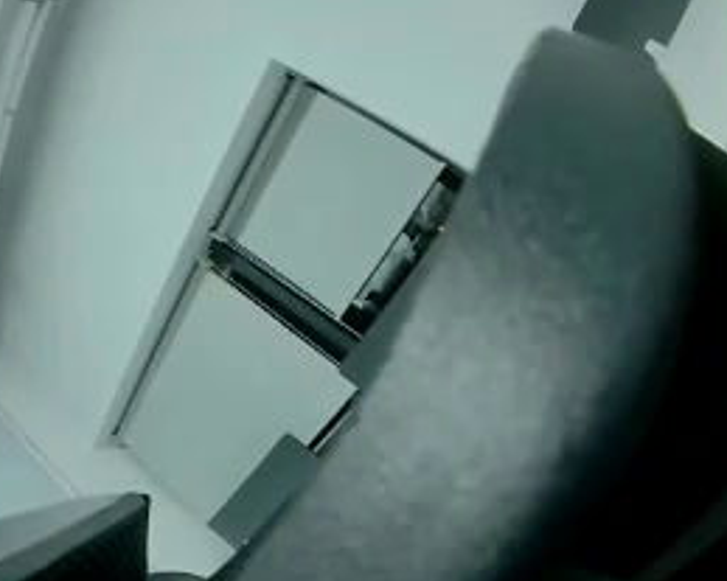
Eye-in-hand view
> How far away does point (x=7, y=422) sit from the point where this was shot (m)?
It's roughly 1.694 m from the lens.
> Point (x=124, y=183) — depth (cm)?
I'd estimate 151.9 cm.
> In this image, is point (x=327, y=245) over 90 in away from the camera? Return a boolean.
False
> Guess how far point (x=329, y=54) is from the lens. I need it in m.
It's 1.265 m away.
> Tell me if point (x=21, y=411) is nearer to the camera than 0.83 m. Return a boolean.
False
